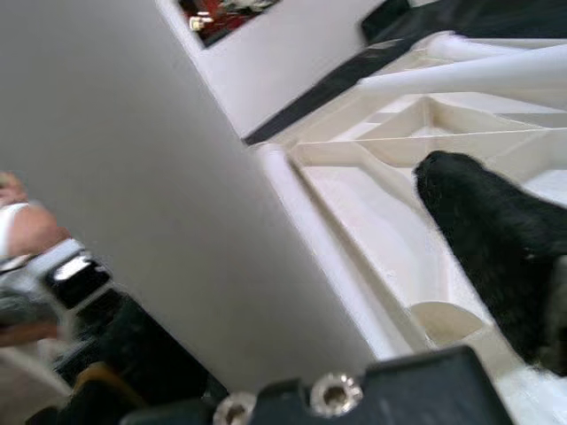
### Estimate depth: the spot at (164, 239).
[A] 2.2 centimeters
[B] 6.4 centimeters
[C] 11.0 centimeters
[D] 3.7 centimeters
[B]

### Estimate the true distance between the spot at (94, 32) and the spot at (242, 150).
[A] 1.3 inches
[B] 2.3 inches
[A]

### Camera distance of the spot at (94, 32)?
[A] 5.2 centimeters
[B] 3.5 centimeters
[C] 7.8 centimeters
[A]

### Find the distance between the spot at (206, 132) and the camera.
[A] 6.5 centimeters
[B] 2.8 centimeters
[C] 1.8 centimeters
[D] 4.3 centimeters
[A]

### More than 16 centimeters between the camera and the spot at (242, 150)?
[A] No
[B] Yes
[A]

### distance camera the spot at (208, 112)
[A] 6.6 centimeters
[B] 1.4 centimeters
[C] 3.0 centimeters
[A]

